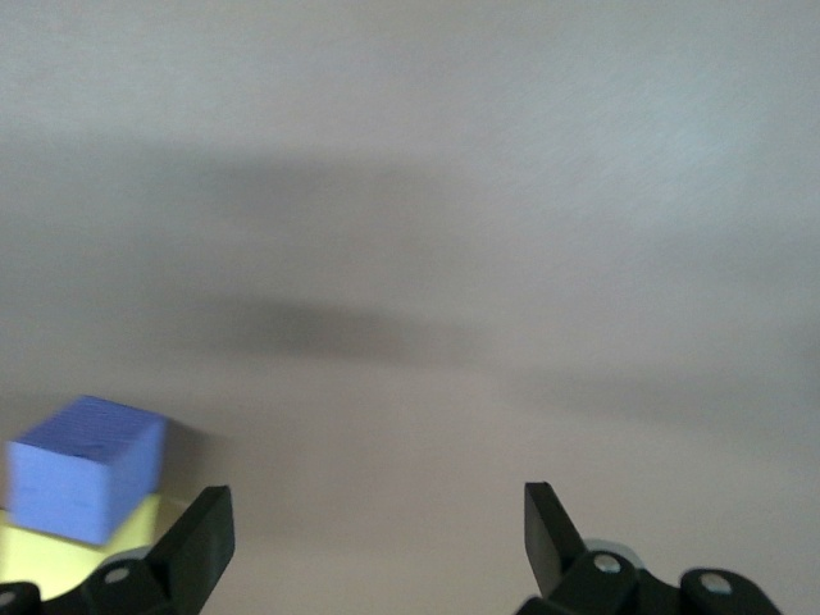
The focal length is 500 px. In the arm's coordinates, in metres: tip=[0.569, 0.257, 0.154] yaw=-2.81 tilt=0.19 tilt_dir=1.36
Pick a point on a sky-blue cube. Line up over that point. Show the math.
Sky-blue cube: pixel (83, 468)
Spot straight below the gripper: (418, 334)
Gap right in the picture ≈ -0.200 m
Gap up in the picture ≈ -0.070 m
Picture right, in the arm's axes = (cos(yaw), sin(yaw)) = (cos(-2.81), sin(-2.81)) = (-0.946, -0.326)
Picture up, in the arm's axes = (-sin(yaw), cos(yaw)) = (0.326, -0.946)
Move = gap right × picture right + gap up × picture up = -0.200 × (-0.946, -0.326) + (-0.070) × (0.326, -0.946) = (0.166, 0.131) m
Goal = tip + move = (0.569, 0.257) + (0.166, 0.131) = (0.735, 0.388) m
Distance to move = √(0.166² + 0.131²) = 0.211 m
Lined up already (within 0.02 m)? 0.211 ≥ 0.02, so no
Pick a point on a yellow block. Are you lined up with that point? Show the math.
Yellow block: pixel (55, 563)
Spot straight below the gripper: (418, 334)
Gap right in the picture ≈ -0.234 m
Gap up in the picture ≈ -0.142 m
Picture right, in the arm's axes = (cos(yaw), sin(yaw)) = (cos(-2.81), sin(-2.81)) = (-0.946, -0.326)
Picture up, in the arm's axes = (-sin(yaw), cos(yaw)) = (0.326, -0.946)
Move = gap right × picture right + gap up × picture up = -0.234 × (-0.946, -0.326) + (-0.142) × (0.326, -0.946) = (0.175, 0.211) m
Goal = tip + move = (0.569, 0.257) + (0.175, 0.211) = (0.744, 0.468) m
Distance to move = √(0.175² + 0.211²) = 0.274 m
Lined up (within 0.02 m)? 0.274 ≥ 0.02, so no
